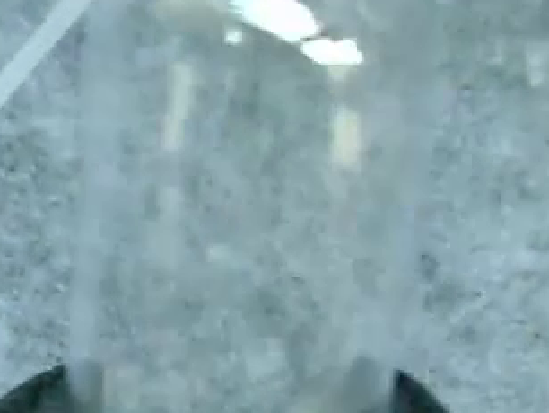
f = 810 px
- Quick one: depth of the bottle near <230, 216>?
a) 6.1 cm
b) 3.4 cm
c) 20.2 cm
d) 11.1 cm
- d)
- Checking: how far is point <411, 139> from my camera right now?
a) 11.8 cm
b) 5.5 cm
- a)
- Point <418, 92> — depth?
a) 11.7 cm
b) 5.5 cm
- a)
